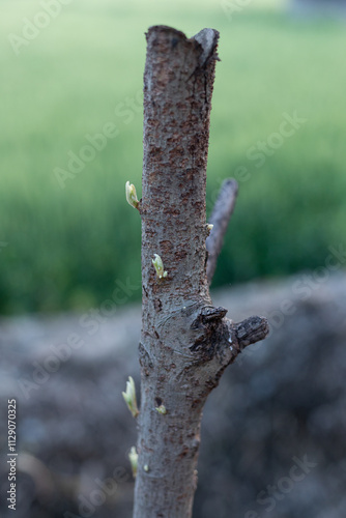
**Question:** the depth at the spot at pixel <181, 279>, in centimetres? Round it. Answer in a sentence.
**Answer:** The distance from the camera to the spot at pixel <181, 279> comes out to 32 cm.

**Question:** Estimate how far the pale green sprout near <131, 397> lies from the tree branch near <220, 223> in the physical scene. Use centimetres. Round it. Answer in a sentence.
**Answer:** Between the tree branch near <220, 223> and the pale green sprout near <131, 397>, the distance is 10 cm.

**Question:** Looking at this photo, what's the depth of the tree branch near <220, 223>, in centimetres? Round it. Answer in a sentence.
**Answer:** Looking through the camera, the tree branch near <220, 223> is about 40 cm away.

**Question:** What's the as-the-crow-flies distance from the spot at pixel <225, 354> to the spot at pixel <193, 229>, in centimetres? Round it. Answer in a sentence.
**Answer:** As the crow flies, the spot at pixel <225, 354> to the spot at pixel <193, 229> is 5 cm.

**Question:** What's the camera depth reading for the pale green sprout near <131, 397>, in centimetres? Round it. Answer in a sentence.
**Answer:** The depth of the pale green sprout near <131, 397> is 36 cm.

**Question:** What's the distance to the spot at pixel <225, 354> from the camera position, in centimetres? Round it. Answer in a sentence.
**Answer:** Relative to the camera, the spot at pixel <225, 354> sits at a depth of 33 cm.

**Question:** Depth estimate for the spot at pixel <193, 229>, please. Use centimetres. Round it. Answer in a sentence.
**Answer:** The z-distance from the camera to the spot at pixel <193, 229> is 32 cm.

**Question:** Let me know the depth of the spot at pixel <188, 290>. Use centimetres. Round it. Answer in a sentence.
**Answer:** The range from the camera to the spot at pixel <188, 290> is 32 cm.

